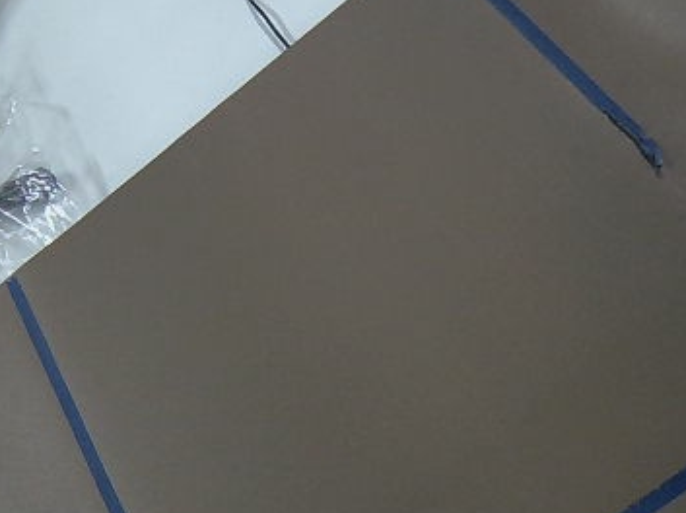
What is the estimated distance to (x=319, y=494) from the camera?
0.533m

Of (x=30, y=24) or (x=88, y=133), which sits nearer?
(x=88, y=133)

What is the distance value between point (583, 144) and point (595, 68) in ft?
0.170

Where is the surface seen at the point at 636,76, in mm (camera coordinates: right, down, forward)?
(178, -109, 556)

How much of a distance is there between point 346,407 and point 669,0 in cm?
31.8

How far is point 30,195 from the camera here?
821 mm

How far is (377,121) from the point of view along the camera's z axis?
0.613 meters

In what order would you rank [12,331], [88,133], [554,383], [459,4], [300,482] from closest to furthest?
[554,383] → [300,482] → [459,4] → [12,331] → [88,133]

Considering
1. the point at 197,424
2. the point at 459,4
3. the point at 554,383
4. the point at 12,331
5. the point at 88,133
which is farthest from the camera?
the point at 88,133

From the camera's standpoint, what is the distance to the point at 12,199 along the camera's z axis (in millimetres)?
822

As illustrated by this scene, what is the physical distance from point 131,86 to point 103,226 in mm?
231

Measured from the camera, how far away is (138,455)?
58.8 centimetres

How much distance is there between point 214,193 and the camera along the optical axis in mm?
642

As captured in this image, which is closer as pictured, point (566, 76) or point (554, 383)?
point (554, 383)

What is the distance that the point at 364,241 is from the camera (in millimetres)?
584

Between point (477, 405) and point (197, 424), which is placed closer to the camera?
point (477, 405)

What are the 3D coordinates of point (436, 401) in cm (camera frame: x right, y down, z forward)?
(5.5, 8.5, 52.8)

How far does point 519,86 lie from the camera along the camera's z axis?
1.915 feet

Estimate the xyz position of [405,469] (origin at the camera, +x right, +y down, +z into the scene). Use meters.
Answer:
(0.036, 0.124, 0.519)

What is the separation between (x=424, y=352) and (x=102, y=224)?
273mm

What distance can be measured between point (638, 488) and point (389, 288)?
19.0cm

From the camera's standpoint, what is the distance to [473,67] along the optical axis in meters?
0.601

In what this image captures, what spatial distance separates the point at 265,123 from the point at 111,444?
9.67 inches
